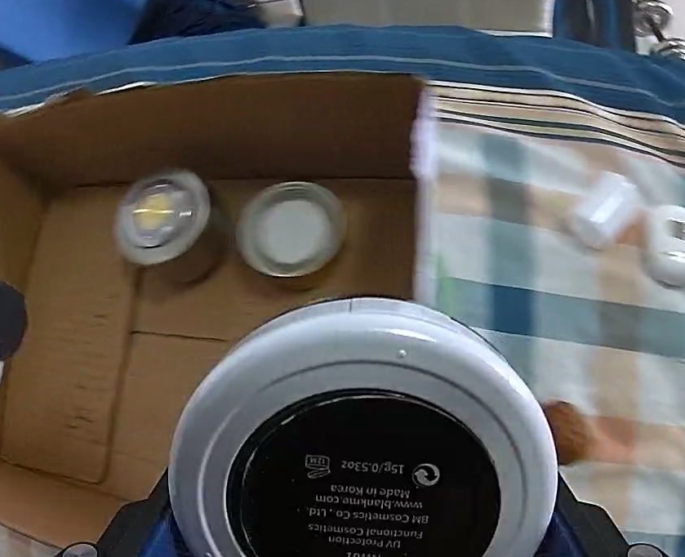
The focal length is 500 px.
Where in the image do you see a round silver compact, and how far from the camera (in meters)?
(361,479), 0.080 meters

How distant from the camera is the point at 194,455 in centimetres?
8.2

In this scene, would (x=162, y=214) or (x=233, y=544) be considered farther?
(x=162, y=214)

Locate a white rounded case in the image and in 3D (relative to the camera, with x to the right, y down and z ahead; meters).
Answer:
[677, 243], at (0.217, -0.027, 0.275)

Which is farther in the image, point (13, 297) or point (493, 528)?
point (13, 297)

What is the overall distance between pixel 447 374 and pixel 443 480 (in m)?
0.019

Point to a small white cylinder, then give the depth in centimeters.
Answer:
(603, 205), 28.6 centimeters

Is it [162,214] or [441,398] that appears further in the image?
[162,214]

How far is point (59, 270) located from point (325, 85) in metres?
0.266

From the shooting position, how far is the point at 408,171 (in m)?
0.322

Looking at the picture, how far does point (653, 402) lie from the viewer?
268 millimetres

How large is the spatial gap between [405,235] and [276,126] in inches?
4.22

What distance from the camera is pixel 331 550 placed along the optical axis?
0.269 feet

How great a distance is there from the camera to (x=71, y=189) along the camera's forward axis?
15.26 inches

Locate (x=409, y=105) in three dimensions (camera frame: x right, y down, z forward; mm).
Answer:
(35, -93, 258)

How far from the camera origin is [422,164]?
0.718 feet

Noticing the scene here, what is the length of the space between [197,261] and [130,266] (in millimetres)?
75

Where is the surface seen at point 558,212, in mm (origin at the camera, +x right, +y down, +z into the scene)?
(142, -46, 311)

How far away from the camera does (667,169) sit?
0.979ft

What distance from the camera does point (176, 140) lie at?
12.43 inches
